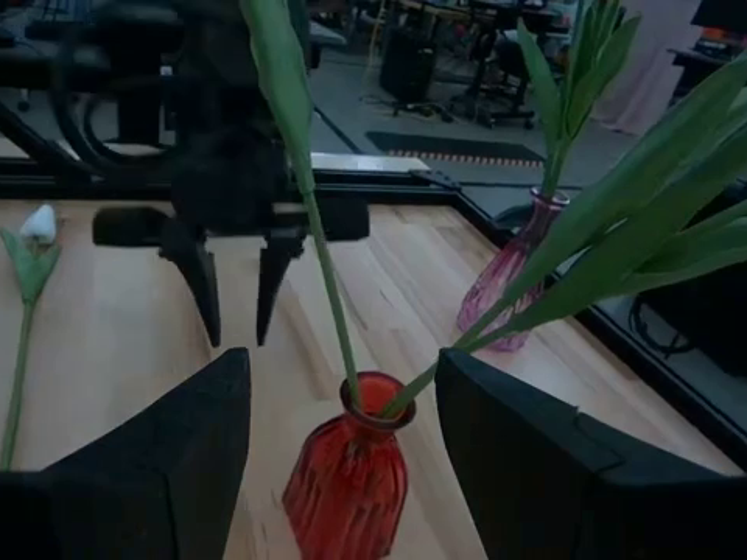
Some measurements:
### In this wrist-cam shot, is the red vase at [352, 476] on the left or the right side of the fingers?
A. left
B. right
B.

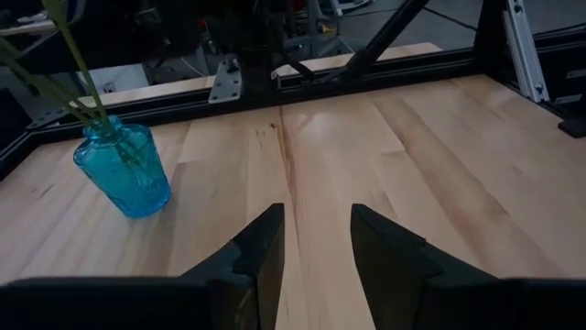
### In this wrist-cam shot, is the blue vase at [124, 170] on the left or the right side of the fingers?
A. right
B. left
B.

